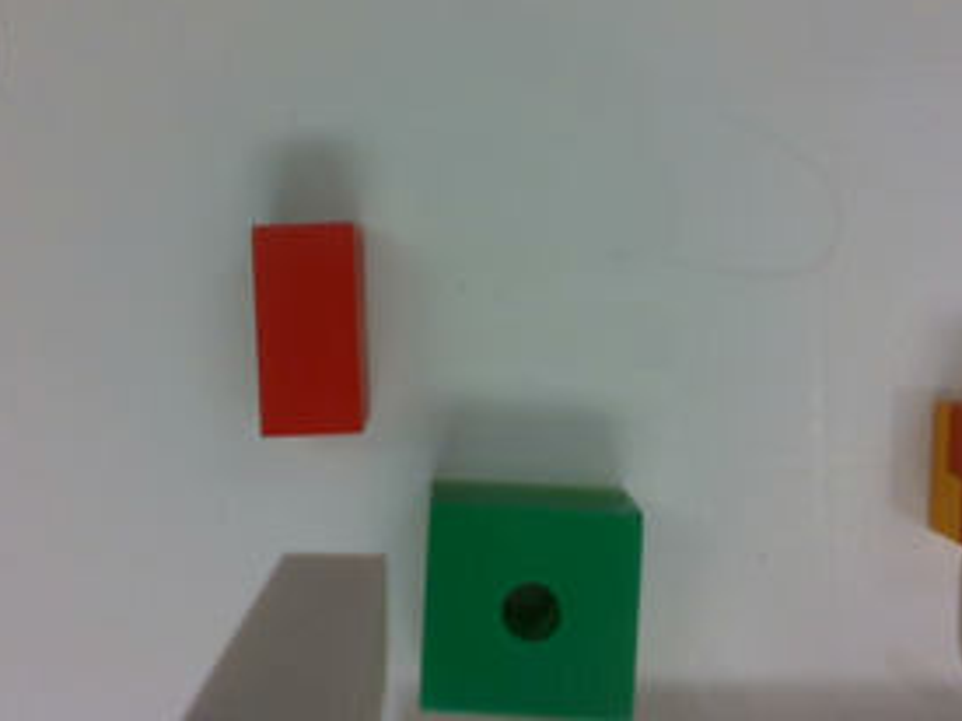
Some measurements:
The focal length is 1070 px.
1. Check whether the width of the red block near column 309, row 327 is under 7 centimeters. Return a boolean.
True
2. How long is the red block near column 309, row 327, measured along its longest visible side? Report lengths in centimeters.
6 centimeters.
